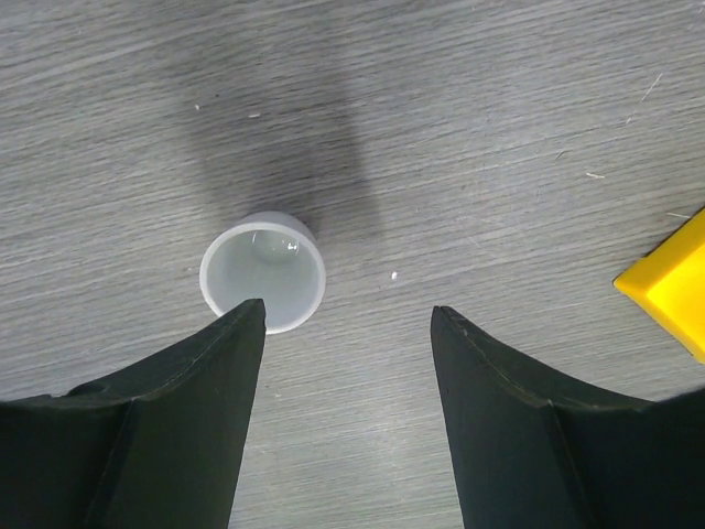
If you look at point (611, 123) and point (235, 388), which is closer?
point (235, 388)

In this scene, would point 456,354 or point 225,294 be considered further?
point 225,294

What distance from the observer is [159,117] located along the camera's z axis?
0.547 feet

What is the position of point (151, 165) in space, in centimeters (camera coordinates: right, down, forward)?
(-8.3, -4.0, 17.4)

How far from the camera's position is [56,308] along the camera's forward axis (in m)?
0.20

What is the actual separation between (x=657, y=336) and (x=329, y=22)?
0.22 m

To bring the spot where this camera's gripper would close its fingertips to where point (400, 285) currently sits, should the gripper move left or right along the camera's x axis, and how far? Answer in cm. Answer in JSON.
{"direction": "right", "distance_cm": 2.4}

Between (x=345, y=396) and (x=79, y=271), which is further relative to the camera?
(x=345, y=396)

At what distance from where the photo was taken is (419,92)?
16.6cm

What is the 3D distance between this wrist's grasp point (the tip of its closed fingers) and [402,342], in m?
0.07

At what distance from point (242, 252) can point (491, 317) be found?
122 millimetres

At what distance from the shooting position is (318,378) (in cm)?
22.3

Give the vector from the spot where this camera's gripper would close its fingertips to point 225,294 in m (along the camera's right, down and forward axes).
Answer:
(-0.046, -0.006, 0.014)

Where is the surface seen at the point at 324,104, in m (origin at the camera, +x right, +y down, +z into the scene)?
(-0.012, -0.062, 0.167)

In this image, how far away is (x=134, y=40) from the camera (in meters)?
0.15

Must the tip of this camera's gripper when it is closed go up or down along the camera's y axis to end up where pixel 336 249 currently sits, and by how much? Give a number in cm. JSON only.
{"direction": "up", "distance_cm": 2.4}

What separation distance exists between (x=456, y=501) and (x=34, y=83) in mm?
305

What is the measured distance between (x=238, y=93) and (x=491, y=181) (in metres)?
0.11

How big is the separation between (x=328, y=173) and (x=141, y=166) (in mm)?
76

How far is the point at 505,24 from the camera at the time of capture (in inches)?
6.19

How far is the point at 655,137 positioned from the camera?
0.18 m

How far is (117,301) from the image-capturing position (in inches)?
7.89

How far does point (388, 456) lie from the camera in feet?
0.82

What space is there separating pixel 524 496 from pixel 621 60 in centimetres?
16.6

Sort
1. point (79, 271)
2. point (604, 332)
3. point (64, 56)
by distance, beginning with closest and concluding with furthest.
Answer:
point (64, 56), point (79, 271), point (604, 332)

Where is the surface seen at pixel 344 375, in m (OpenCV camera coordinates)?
(-0.005, 0.057, 0.223)

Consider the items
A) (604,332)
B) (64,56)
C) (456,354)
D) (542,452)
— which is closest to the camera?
(542,452)
